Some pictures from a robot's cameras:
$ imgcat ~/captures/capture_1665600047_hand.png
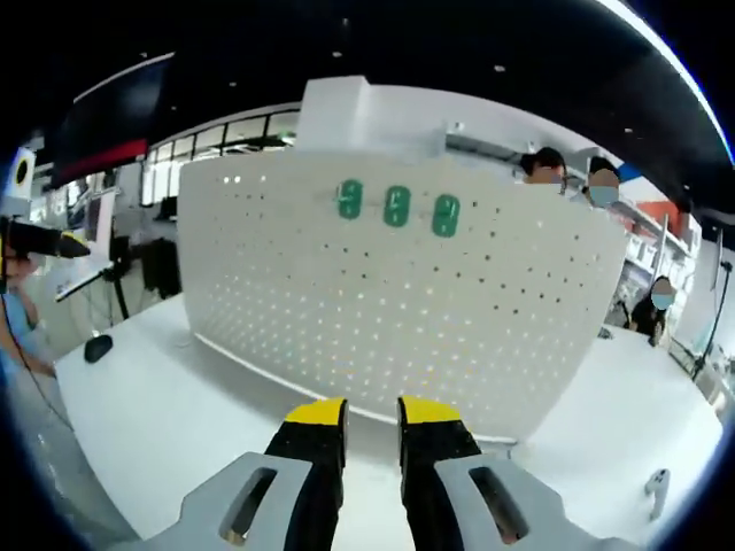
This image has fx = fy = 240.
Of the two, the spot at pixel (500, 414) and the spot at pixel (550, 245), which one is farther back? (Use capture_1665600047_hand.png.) spot at pixel (500, 414)
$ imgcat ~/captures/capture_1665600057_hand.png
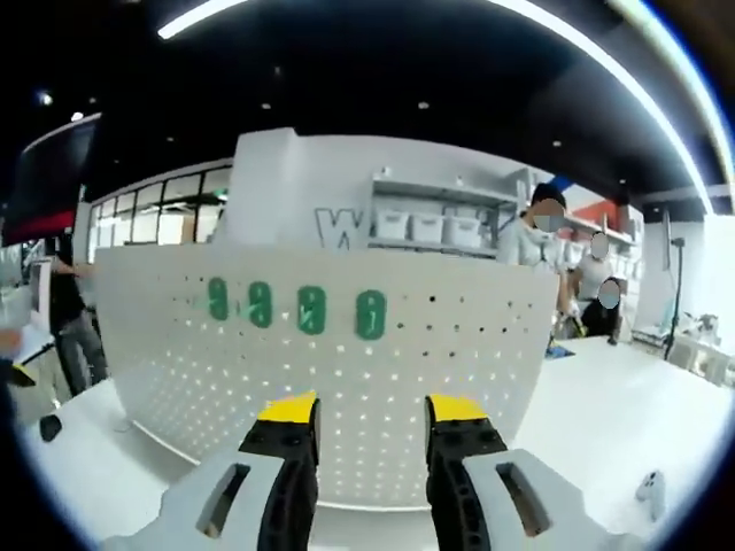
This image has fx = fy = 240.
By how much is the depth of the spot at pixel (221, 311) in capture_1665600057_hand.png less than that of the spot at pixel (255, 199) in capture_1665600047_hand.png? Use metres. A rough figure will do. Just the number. 0.07
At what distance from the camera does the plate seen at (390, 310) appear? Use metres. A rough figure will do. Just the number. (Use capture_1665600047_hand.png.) 0.28
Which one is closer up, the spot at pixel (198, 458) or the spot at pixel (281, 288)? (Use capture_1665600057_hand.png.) spot at pixel (281, 288)
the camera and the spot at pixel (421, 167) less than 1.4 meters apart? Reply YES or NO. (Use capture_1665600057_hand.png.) NO.
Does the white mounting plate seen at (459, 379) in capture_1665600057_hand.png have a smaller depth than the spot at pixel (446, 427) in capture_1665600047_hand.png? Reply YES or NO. NO.
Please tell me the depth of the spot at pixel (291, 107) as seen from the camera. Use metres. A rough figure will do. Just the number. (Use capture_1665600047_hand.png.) 2.86
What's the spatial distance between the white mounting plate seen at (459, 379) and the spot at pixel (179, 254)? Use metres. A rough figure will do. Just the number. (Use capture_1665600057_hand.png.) 0.33
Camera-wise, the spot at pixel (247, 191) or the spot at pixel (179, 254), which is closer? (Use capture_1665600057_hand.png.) spot at pixel (179, 254)
